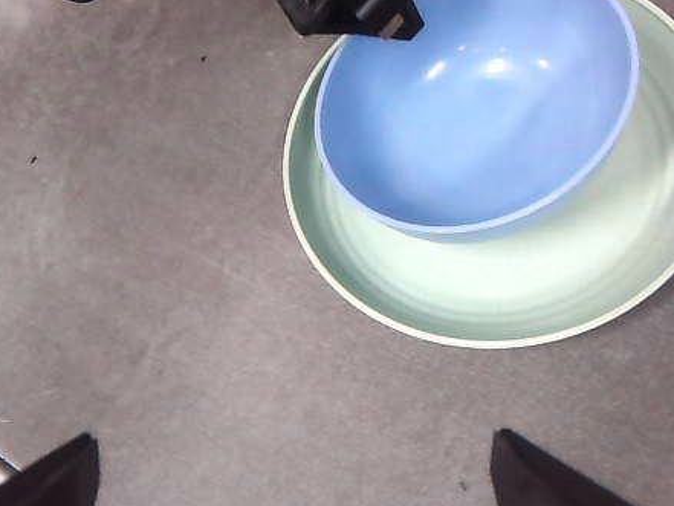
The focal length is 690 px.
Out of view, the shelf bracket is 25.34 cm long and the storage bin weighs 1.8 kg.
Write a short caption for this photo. A blue bowl sits inside a wider pale green dish.
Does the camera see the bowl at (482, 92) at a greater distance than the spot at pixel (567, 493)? yes
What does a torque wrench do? It tightens a fastener to a chosen torque.
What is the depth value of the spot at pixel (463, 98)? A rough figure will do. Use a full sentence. From where the picture was taken, the spot at pixel (463, 98) is about 366mm away.
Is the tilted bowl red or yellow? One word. Blue
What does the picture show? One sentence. A blue bowl rests tilted in a pale green dish on a grey-brown surface, with dark gripper parts at the edges.
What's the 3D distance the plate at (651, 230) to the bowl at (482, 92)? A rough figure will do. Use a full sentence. The 3D distance between the plate at (651, 230) and the bowl at (482, 92) comes to 108mm.
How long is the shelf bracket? 25.34 cm
